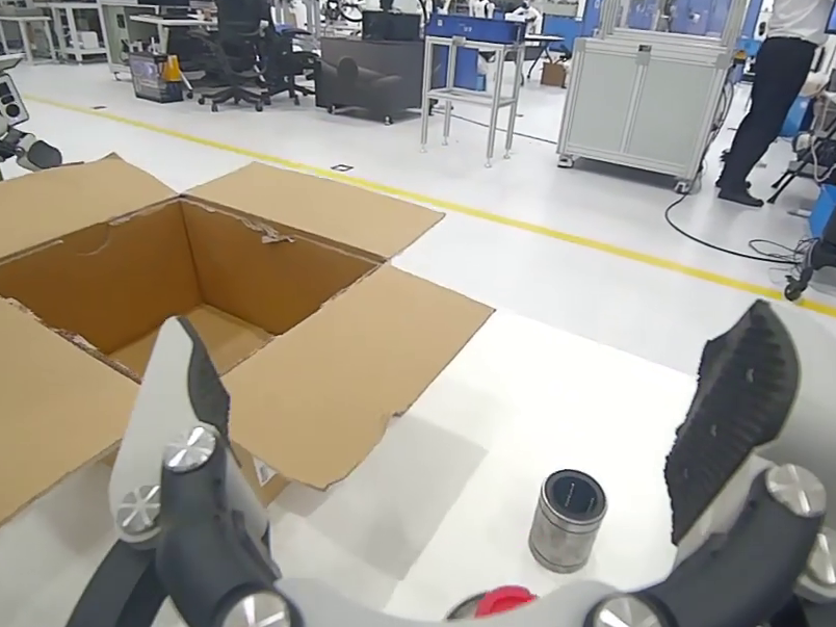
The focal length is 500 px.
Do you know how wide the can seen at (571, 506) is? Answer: Roughly 48 mm.
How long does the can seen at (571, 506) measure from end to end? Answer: Roughly 81 mm.
